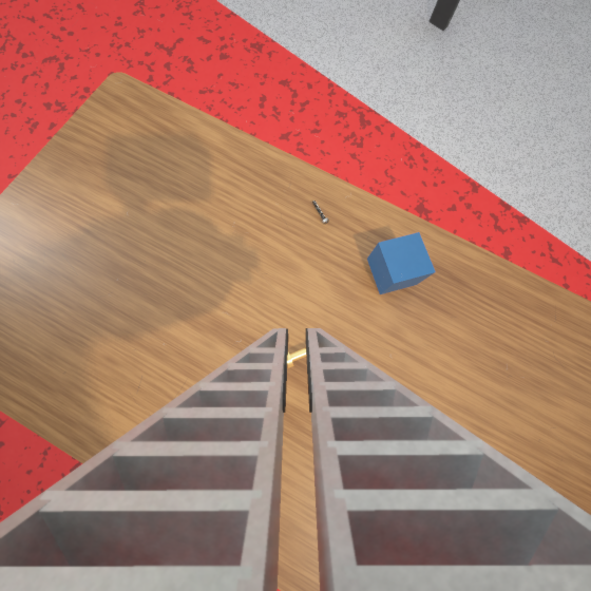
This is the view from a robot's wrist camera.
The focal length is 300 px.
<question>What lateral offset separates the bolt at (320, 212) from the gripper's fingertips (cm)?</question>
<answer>Right 1.9 centimeters.</answer>
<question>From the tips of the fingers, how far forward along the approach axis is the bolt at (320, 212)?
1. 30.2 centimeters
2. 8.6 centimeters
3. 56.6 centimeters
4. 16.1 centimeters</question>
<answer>4. 16.1 centimeters</answer>
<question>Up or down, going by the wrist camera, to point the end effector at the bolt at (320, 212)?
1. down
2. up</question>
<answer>2. up</answer>
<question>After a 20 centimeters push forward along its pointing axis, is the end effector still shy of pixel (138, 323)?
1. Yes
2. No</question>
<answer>2. No</answer>
